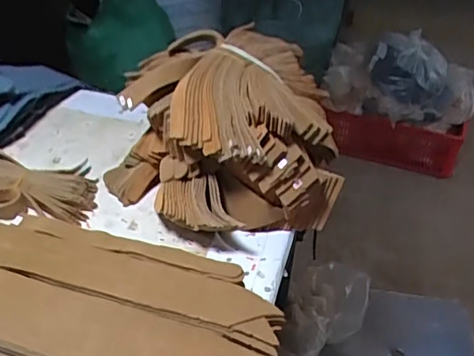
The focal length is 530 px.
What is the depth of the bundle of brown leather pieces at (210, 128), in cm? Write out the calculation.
Edge pixels: (104, 179), (344, 179)
Real size: about 22.5 cm
Size in pixels = 344 - 104 = 240 px
Distance = focal length * real size / size in pixels = 530 * 22.5 / 240 = 49.7 cm
